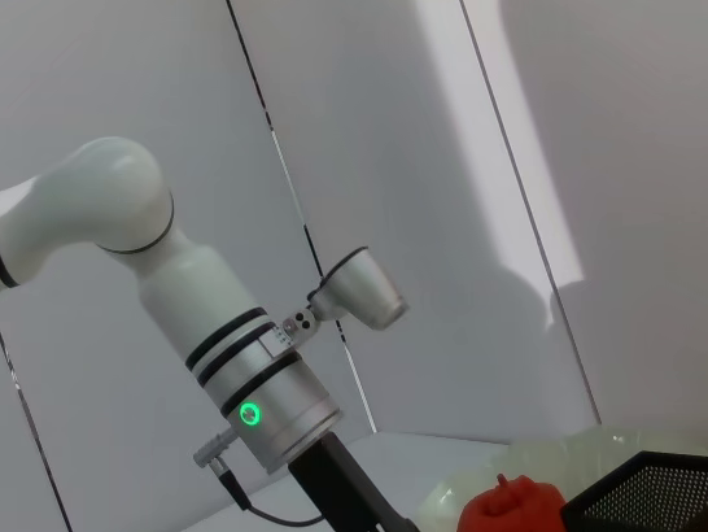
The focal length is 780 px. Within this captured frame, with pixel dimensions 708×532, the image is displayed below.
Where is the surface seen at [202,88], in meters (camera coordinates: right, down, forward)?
(-0.198, -0.232, 1.027)

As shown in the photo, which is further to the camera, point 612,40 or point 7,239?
point 612,40

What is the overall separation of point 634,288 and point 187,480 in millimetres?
600

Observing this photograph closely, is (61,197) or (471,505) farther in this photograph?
(471,505)

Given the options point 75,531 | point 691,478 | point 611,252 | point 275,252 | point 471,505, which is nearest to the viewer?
point 691,478

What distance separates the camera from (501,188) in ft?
2.48

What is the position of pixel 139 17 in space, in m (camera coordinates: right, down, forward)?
(-0.271, -0.314, 0.994)

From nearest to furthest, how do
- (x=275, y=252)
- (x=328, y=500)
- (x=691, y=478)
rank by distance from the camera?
1. (x=691, y=478)
2. (x=328, y=500)
3. (x=275, y=252)

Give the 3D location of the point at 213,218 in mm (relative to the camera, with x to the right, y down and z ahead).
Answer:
(-184, -62, 1023)

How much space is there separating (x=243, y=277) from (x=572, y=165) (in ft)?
1.64

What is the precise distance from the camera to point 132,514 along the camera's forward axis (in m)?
0.95

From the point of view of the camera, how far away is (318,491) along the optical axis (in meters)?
0.47

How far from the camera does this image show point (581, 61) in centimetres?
64.2

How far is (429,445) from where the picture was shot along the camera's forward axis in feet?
3.11

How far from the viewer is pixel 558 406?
78.6 centimetres

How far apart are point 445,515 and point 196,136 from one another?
605mm

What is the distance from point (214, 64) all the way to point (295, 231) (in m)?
0.24

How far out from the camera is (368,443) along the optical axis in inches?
41.30

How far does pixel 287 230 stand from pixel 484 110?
399mm

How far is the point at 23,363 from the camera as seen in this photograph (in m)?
0.91

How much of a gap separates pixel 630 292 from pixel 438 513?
0.24m

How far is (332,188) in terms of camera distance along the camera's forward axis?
3.266 ft

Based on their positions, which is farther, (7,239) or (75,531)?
(75,531)
